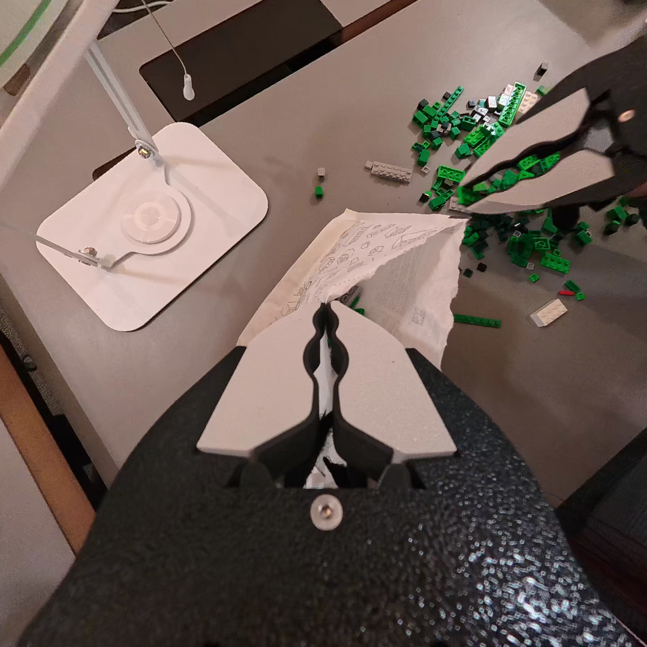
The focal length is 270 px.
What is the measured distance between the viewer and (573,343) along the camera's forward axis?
30.5 centimetres

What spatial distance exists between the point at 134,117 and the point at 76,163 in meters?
0.12

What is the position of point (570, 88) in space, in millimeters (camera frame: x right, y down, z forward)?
(180, -172, 198)

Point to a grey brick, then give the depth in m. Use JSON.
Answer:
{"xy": [388, 171], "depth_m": 0.323}

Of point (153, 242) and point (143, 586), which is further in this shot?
point (153, 242)

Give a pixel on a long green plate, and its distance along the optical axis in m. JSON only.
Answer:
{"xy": [478, 320], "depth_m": 0.301}

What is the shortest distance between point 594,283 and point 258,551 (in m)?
0.43

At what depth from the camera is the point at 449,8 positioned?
1.210 ft

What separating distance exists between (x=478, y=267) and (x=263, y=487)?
13.15 inches

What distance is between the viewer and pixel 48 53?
0.15 m

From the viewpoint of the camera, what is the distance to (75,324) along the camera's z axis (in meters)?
0.29

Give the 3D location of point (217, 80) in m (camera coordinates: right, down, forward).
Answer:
(-0.134, -0.307, 0.342)

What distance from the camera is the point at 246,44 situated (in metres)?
0.35

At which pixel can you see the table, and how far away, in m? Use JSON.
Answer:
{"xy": [350, 105], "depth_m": 0.343}

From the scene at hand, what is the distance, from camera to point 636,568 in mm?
205

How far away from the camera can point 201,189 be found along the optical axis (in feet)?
1.04

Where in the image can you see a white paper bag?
(395, 266)

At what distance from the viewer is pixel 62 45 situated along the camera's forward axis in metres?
0.15

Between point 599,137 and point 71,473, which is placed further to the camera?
point 599,137

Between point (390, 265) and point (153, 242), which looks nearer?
point (390, 265)

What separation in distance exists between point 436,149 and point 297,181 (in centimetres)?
17.8

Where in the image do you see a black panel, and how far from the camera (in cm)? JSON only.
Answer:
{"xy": [241, 52], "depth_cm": 35.0}

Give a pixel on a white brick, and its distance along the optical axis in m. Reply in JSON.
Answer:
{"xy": [548, 312], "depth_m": 0.299}
